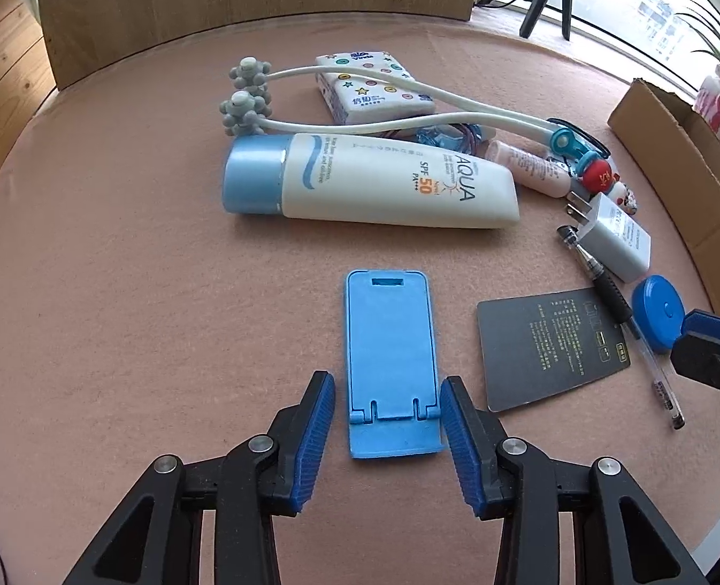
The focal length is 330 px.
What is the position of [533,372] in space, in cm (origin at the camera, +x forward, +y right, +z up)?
(13.1, 7.8, -3.6)

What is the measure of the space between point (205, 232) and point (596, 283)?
21.0 centimetres

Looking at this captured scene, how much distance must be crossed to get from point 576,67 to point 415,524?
483 mm

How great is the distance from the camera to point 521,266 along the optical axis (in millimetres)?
153

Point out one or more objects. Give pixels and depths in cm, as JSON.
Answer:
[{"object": "sunscreen tube", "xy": [374, 182], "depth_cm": 13.7}, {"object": "massager", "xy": [249, 97], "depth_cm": 13.4}, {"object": "blue phone stand", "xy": [390, 364], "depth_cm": 12.5}, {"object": "tissue pack", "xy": [374, 86], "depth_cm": 16.3}]

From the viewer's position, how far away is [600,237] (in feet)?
0.472

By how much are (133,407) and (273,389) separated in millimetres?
70

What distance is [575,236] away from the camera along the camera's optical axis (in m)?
0.153

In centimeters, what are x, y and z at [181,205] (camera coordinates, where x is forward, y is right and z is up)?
(15.8, -9.9, 4.7)

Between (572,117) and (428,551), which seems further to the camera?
(572,117)

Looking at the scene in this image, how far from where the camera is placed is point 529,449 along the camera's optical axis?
0.071 metres

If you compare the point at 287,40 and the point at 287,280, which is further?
the point at 287,40

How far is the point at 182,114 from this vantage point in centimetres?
19.0

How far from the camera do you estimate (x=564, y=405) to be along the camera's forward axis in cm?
12.6

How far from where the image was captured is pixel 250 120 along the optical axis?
140 millimetres

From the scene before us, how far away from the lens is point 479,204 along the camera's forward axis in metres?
0.142

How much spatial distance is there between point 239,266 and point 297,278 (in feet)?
0.093

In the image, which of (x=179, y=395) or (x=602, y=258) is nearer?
(x=179, y=395)
